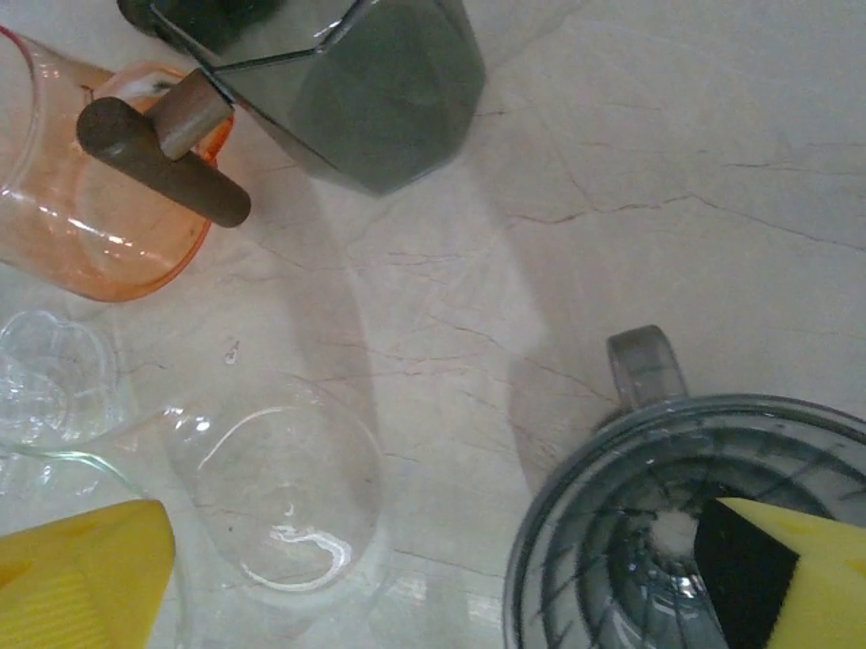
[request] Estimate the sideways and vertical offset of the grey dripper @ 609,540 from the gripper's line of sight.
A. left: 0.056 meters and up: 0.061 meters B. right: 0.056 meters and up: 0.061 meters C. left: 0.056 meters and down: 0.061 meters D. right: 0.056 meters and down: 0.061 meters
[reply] D
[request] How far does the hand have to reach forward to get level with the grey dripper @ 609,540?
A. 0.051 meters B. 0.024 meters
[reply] A
